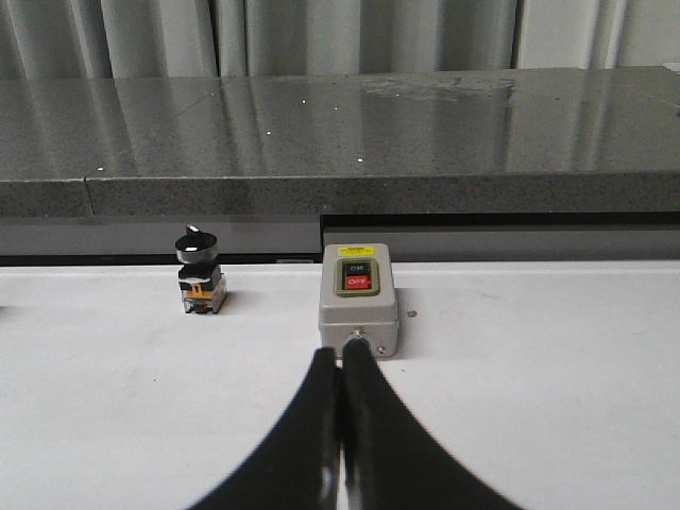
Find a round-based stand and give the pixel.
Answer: not in this picture
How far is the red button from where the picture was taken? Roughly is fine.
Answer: 39 cm
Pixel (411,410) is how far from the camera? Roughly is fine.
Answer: 35 cm
